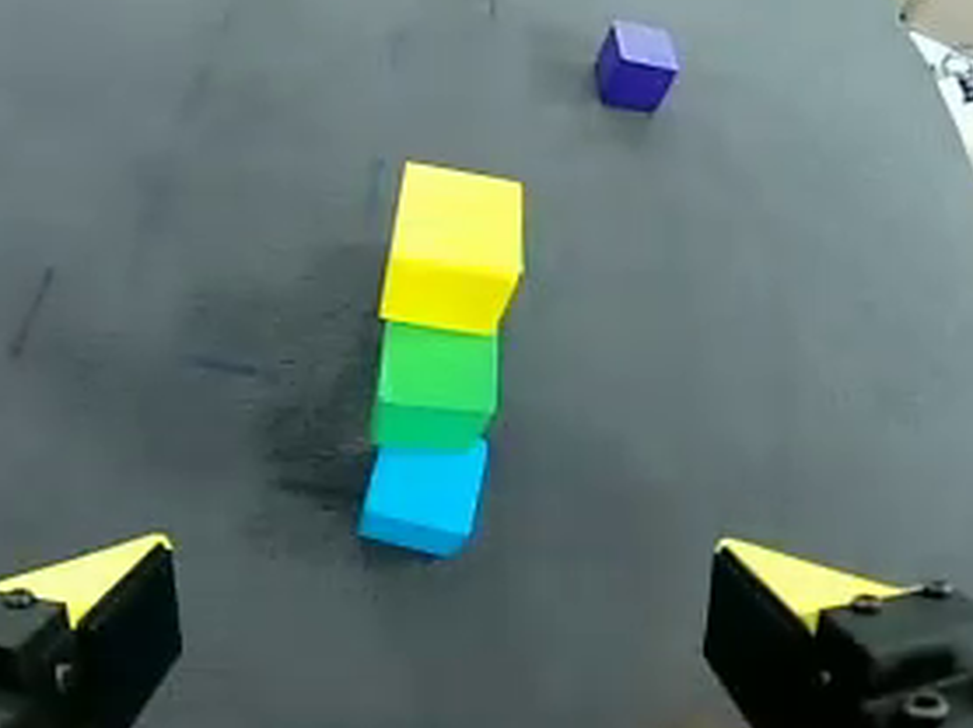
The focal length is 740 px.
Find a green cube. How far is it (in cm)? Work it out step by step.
Pixel: (442, 372)
Edge pixels: (431, 451), (443, 329)
Size in pixels = sqrt((443 - 431)^2 + (451 - 329)^2) = 123 px
Actual size ≈ 3.4 cm
Depth = focal length * actual size / size in pixels = 740 * 3.4 / 123 = 20.5 cm
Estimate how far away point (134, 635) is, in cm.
8.6
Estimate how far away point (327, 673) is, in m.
0.19
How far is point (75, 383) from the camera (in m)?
0.23
